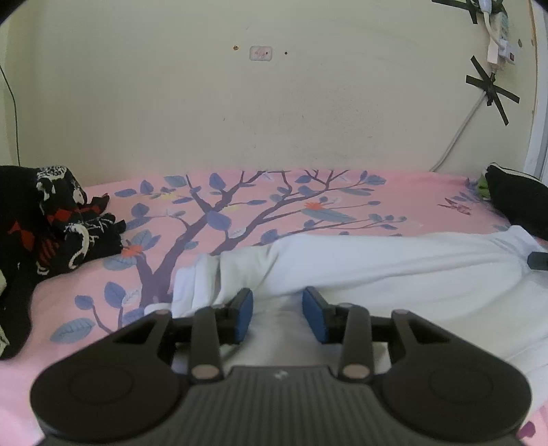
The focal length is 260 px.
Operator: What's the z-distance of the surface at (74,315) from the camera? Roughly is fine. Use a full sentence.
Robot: From the lens, the surface at (74,315) is about 15 cm away.
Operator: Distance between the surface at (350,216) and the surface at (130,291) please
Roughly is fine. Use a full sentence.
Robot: The distance of the surface at (350,216) from the surface at (130,291) is about 26 cm.
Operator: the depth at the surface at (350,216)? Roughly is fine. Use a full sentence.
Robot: Seen from the camera, the surface at (350,216) lies at a depth of 32 cm.
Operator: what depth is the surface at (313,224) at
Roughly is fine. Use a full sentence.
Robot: Looking through the camera, the surface at (313,224) is about 29 cm away.
